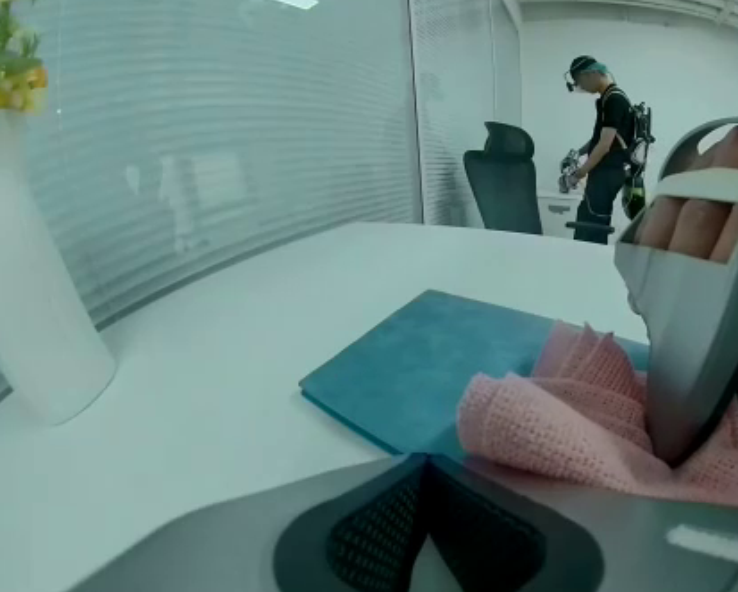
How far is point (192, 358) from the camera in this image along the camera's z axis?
23.3 cm

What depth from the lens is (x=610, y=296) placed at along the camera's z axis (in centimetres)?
22.6

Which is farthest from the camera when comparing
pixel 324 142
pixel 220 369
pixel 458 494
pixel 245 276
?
pixel 324 142

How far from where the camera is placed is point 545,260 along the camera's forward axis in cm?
34.0

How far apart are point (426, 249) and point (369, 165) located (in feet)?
1.505

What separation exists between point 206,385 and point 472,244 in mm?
421

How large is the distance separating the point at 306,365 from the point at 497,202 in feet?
4.123

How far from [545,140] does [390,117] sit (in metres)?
2.457

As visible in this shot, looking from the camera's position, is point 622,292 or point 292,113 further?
point 292,113

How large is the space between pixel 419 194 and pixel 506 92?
1.724 meters

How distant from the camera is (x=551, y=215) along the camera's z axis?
1595 mm

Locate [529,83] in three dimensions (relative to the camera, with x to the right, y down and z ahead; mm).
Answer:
(1505, -2247, 2093)

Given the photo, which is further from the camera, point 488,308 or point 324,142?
point 324,142

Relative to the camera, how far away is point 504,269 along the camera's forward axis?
324 millimetres

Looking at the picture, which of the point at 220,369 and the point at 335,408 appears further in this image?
the point at 220,369

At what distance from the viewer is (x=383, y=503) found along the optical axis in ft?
0.223

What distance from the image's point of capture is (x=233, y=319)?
29.6cm

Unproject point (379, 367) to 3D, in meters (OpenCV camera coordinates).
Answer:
(0.007, 0.049, 0.181)

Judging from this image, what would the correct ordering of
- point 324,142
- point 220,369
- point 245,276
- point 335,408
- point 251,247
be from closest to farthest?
point 335,408 → point 220,369 → point 245,276 → point 251,247 → point 324,142

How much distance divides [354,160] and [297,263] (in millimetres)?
422

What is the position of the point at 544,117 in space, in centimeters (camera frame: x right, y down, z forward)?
(167.1, -189.3, 214.8)

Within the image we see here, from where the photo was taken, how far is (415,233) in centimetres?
53.8

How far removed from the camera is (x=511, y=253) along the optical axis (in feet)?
1.253
